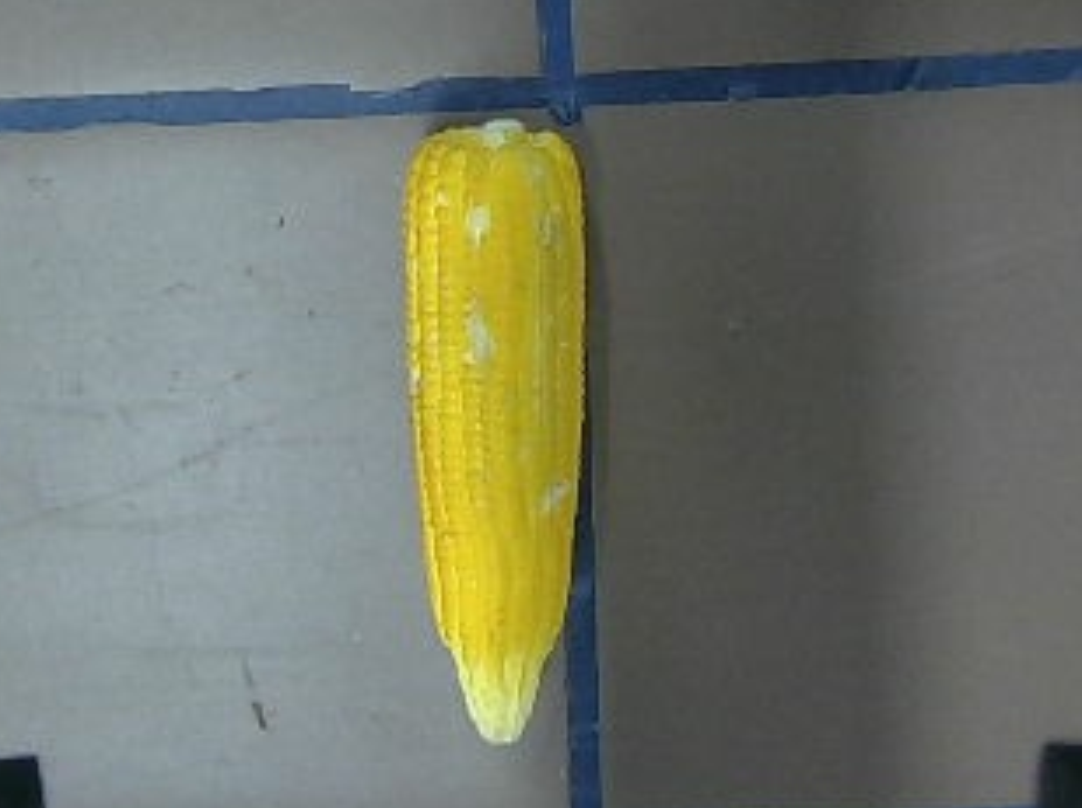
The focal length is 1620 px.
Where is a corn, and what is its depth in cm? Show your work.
Location: (498, 229)
Edges: (495, 124), (495, 743)
Apparent size = 743 − 124 = 619 px
Real size ≈ 17.9 cm
Distance from the camera = focal length × real size / apparent size = 1620 × 17.9 / 619 = 46.8 cm
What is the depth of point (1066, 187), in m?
0.477
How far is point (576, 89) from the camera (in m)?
0.477
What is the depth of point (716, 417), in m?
0.492
